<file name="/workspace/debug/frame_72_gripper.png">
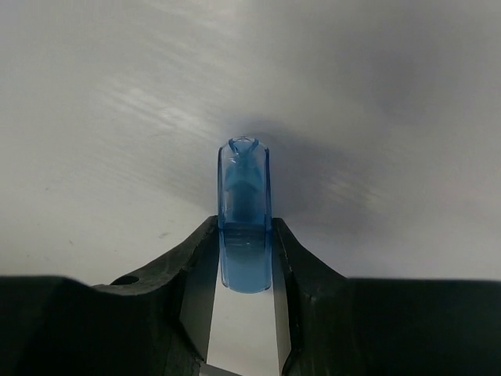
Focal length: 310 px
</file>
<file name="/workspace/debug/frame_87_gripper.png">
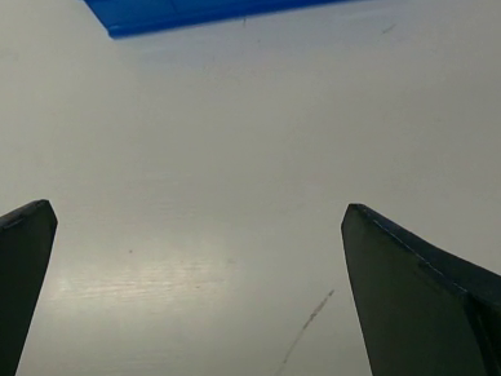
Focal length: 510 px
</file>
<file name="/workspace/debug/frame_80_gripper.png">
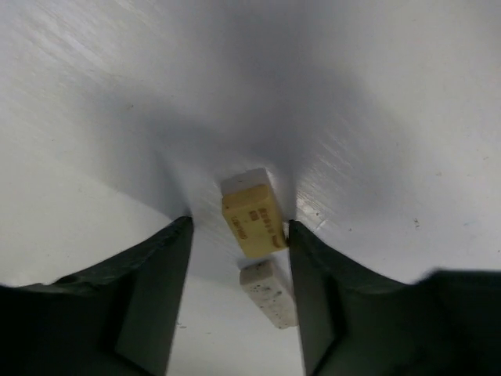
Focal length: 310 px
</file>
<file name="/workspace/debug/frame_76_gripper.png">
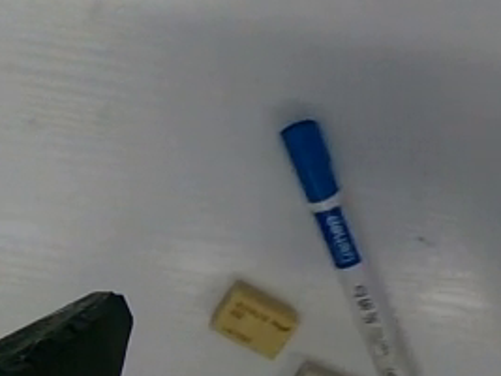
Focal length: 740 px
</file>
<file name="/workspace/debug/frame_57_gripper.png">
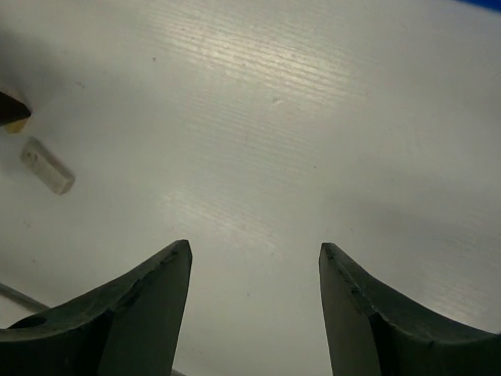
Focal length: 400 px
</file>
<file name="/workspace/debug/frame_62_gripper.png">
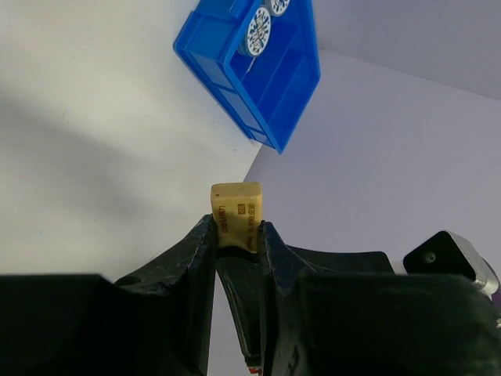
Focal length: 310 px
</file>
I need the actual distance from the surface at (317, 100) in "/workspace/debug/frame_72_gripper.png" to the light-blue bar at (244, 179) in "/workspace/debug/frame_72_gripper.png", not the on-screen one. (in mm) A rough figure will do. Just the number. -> 43
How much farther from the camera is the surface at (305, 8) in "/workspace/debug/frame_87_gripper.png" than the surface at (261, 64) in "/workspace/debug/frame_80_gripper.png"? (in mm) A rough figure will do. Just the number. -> 421
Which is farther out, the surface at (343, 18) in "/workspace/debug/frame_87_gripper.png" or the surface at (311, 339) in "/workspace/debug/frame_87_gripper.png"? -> surface at (343, 18) in "/workspace/debug/frame_87_gripper.png"
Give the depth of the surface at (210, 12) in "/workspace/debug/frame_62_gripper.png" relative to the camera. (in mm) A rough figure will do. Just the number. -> 375
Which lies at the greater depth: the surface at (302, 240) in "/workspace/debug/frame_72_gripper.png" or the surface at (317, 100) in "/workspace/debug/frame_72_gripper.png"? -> surface at (302, 240) in "/workspace/debug/frame_72_gripper.png"
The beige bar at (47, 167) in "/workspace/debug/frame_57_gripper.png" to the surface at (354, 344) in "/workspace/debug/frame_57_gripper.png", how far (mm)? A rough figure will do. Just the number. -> 366
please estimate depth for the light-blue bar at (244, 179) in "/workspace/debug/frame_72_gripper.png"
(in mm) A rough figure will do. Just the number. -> 129
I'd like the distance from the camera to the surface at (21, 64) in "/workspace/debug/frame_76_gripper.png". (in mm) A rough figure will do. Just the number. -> 293
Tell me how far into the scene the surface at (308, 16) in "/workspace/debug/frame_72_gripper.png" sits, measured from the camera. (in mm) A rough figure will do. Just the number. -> 107
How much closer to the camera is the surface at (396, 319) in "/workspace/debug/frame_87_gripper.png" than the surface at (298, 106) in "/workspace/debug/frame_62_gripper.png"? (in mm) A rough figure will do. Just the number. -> 565
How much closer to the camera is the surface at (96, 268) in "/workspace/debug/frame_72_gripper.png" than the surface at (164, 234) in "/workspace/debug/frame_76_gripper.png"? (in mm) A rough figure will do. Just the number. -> 133
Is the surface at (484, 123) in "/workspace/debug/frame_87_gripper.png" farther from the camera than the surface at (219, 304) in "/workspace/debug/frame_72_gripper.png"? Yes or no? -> Yes.
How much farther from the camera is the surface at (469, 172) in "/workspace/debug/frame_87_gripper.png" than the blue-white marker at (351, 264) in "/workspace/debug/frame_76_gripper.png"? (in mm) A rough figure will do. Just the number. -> 155
